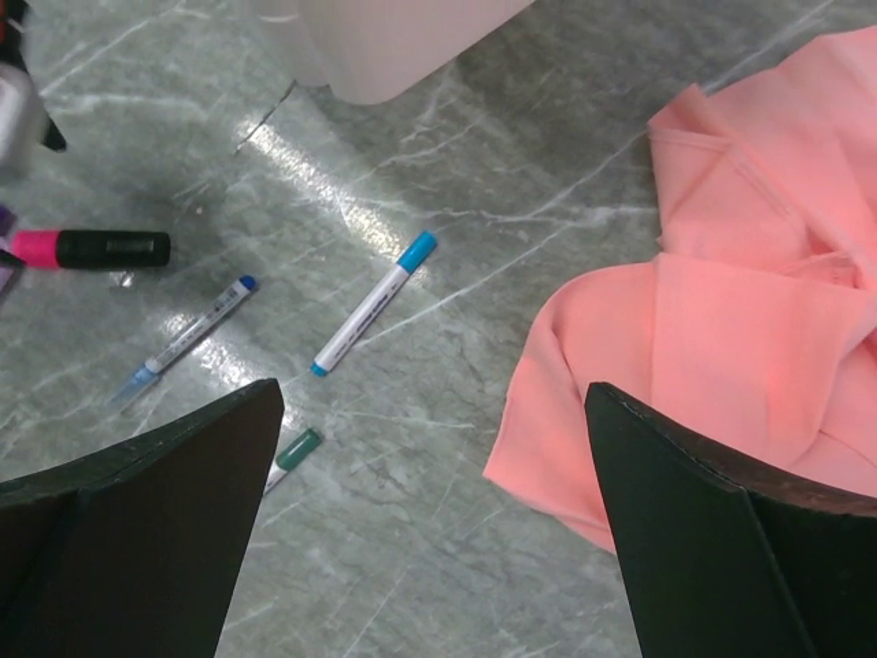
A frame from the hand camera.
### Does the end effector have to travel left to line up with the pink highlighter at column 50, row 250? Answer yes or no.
Yes.

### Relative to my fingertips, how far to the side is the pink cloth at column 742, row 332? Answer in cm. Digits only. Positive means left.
-18.2

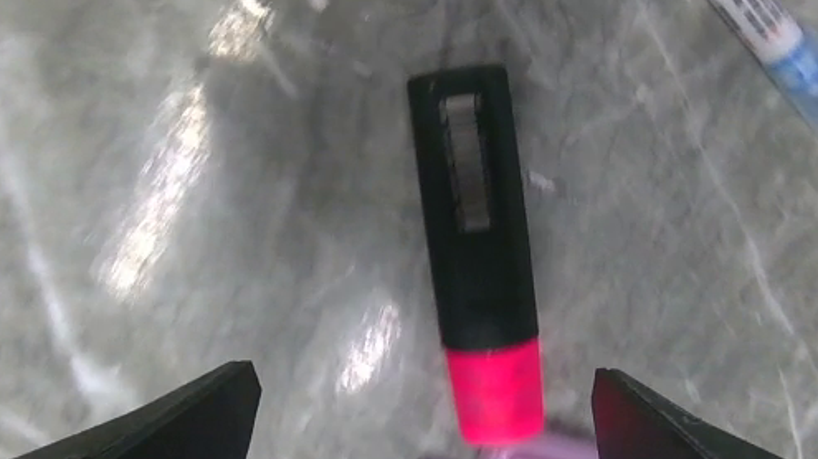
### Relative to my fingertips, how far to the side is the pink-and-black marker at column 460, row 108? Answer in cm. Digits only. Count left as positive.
-0.8

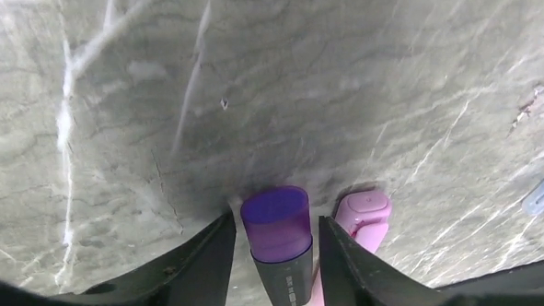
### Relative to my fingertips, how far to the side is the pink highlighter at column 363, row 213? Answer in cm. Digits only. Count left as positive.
-3.7

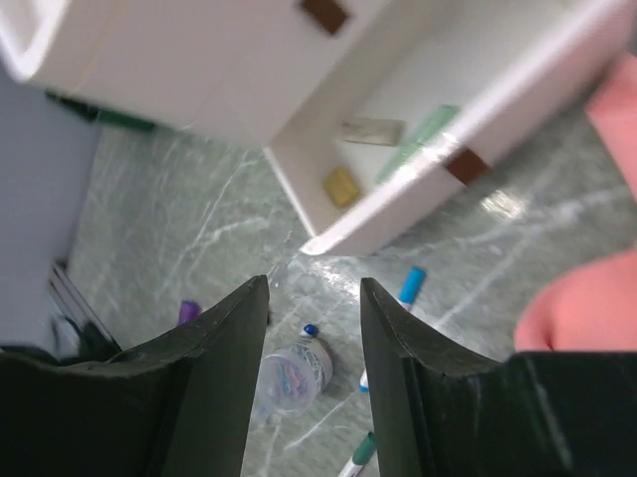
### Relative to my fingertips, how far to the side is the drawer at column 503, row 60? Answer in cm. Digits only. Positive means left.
-14.3

